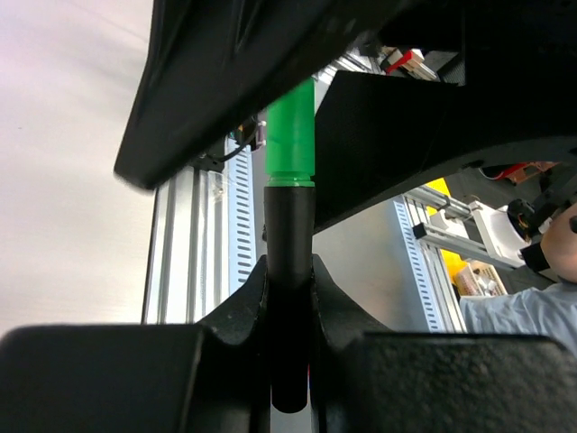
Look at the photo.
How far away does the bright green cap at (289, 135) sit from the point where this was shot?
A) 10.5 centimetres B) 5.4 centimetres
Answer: A)
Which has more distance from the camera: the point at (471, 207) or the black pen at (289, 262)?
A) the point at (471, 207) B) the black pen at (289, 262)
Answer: A)
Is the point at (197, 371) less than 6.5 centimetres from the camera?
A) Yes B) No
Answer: A)
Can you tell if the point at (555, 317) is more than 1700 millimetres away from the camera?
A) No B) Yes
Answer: A)
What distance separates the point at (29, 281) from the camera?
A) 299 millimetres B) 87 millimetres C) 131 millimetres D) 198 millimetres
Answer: A)
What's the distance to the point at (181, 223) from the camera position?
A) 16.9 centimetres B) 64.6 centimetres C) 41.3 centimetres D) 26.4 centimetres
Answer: C)
